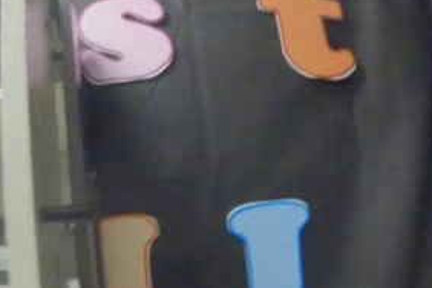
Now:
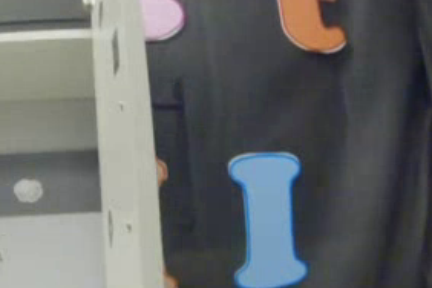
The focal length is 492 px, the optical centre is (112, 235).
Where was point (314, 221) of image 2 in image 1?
[329, 270]
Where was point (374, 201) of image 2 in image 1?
[393, 245]
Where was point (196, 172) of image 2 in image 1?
[192, 226]
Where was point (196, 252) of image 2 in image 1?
out of view
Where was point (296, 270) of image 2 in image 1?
out of view
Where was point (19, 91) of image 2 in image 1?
out of view
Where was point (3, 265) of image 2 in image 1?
out of view
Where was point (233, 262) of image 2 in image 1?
out of view
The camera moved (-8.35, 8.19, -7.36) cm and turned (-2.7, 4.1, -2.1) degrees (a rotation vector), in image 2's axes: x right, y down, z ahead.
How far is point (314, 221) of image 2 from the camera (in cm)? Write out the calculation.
Same point in image 1: (329, 270)
Lens distortion: too large to triangulate
Depth by eye: about 98.3 cm
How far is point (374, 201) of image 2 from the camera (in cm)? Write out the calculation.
Same point in image 1: (393, 245)
Lens distortion: too large to triangulate
Depth by eye: about 94.7 cm
